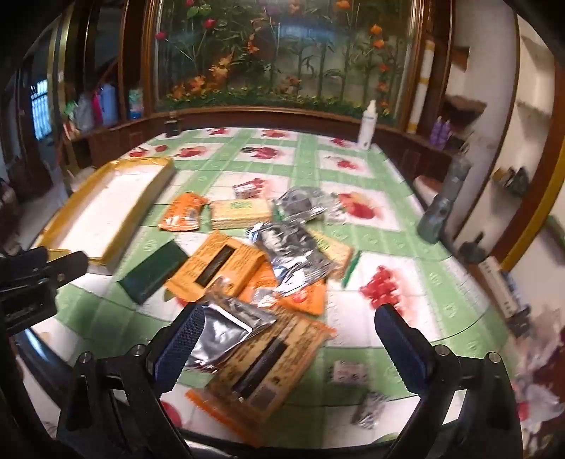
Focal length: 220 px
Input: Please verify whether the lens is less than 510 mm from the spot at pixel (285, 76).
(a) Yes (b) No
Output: b
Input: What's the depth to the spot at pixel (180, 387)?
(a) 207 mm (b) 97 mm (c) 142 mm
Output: c
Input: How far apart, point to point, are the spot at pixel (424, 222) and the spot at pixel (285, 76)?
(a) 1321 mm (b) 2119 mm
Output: a
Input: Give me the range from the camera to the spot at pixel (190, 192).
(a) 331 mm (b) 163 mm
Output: a
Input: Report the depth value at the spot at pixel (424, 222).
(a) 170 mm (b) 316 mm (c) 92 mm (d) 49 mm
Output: b
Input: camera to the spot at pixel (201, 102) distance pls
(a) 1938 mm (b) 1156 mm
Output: b
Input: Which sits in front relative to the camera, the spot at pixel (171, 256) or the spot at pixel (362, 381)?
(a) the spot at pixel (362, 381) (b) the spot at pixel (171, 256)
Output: a
